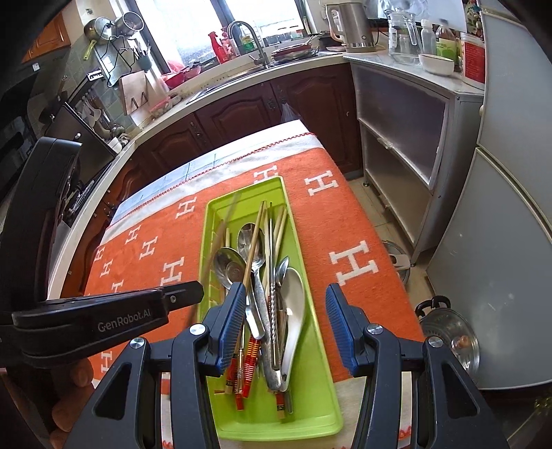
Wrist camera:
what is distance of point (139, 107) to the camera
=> Roughly 865 millimeters.
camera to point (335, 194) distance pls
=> Roughly 304 millimeters.
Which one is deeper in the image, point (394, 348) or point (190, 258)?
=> Point (190, 258).
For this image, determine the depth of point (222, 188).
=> Roughly 400 millimeters.
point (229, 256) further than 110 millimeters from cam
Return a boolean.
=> True
